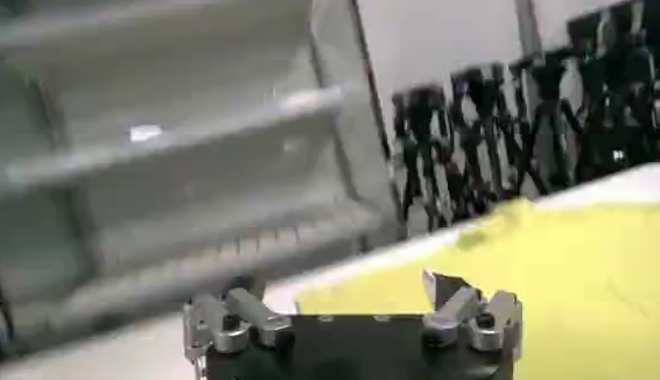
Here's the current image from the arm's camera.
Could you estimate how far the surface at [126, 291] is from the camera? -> 97.9 cm
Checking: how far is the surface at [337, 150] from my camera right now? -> 142.3 cm
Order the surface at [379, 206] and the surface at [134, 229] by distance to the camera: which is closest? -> the surface at [379, 206]
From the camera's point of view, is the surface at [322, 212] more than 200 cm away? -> no
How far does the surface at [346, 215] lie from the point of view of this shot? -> 119.2 cm
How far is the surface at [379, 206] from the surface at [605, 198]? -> 57.9 cm
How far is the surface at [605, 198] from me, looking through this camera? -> 64.4 cm
